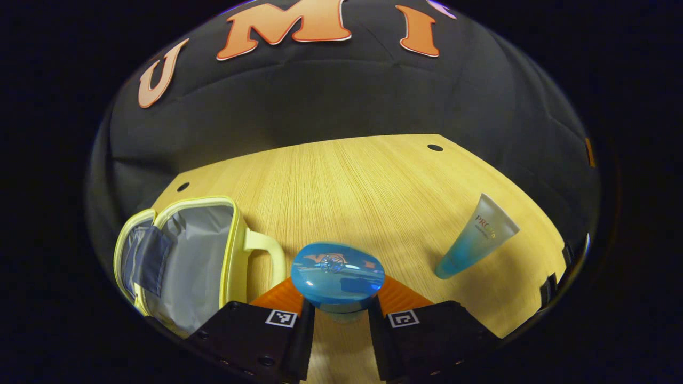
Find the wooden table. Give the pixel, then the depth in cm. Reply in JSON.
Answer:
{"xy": [346, 186], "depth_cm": 35.2}

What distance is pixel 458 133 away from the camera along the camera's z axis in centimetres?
60.5

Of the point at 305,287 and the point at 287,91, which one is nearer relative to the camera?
the point at 305,287

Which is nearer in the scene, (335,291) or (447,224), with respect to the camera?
(335,291)

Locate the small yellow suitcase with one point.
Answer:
(183, 255)

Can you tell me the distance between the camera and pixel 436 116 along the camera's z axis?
53.2cm

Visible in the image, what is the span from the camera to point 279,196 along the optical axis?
0.34 metres

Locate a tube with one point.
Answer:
(477, 237)

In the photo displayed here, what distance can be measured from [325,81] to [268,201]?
399mm

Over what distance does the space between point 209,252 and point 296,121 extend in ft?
1.51

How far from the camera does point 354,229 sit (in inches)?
10.24

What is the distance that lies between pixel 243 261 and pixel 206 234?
13.4cm

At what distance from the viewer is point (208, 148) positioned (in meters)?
0.46

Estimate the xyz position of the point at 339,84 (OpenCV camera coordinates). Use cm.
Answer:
(-0.3, -36.7, 39.9)

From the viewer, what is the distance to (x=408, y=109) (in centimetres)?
49.9

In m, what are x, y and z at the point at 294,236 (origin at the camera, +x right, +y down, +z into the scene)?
(-0.073, 0.074, 0.254)

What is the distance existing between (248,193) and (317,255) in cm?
32.6

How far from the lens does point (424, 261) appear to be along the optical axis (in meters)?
0.20

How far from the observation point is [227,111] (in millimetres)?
376

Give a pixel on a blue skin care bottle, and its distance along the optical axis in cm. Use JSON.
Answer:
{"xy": [337, 274], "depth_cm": 8.8}

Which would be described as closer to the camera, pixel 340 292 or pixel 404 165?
pixel 340 292
